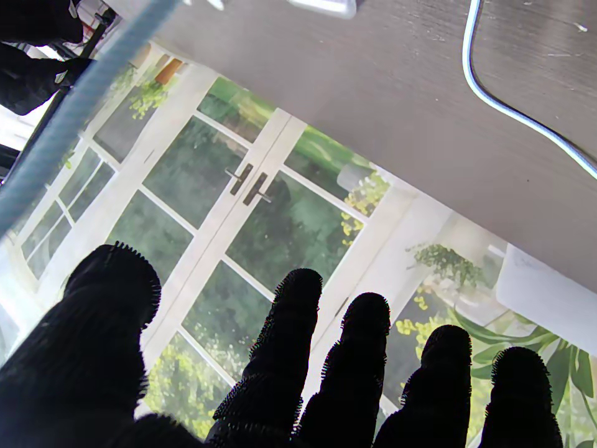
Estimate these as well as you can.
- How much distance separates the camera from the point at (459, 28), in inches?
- 6.8in
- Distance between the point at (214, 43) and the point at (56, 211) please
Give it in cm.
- 59.9cm
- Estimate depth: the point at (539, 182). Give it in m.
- 0.248m
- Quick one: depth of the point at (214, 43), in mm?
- 558mm
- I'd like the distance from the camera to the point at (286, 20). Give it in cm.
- 31.3cm
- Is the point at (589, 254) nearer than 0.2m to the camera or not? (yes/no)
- no
